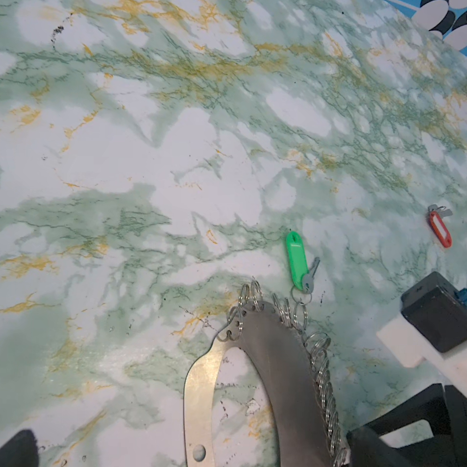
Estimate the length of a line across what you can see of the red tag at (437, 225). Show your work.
Real span ~ 4.6 cm
Edges: (430, 212), (449, 247)
Span in pixels = sqrt((449 - 430)**2 + (247 - 212)**2) = 40 px
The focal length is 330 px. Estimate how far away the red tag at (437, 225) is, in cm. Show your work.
Depth = focal length * real span / span in pixels = 330 * 4.6 / 40 = 37.9 cm
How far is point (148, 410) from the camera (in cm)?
20.4
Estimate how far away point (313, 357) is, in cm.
27.0
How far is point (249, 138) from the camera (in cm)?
29.5
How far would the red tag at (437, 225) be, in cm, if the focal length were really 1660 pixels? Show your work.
Depth = focal length * real span / span in pixels = 1660 * 4.6 / 40 = 190.9 cm
